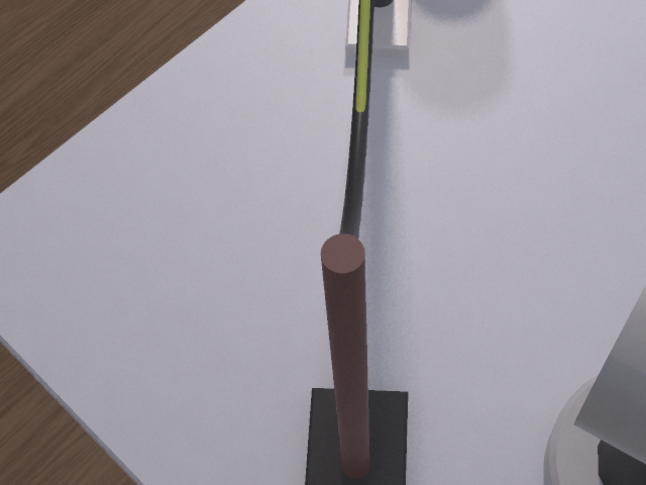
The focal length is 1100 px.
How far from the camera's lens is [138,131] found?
0.859 metres

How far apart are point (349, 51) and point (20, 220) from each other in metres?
0.285

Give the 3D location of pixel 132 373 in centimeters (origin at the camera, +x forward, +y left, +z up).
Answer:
(76.6, 13.1, -9.0)

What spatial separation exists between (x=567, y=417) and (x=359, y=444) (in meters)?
0.146

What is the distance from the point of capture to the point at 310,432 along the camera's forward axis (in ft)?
2.378

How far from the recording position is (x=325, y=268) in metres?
0.447

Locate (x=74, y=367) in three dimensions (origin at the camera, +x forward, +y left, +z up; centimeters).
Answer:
(77.0, 17.2, -8.6)

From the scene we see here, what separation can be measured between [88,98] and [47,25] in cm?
16.5

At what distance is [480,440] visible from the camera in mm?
732

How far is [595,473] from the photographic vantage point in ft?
2.239

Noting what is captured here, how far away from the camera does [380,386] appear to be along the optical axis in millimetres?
753

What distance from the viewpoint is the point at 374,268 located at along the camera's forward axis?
2.608 ft

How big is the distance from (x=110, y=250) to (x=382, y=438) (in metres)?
0.247

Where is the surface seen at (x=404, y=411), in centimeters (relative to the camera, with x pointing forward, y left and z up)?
(72.8, -5.4, -11.2)

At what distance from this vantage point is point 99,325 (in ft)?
2.571

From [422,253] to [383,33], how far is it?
0.191 m

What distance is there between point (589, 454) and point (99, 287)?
0.361 metres

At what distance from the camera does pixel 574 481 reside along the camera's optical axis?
0.681m
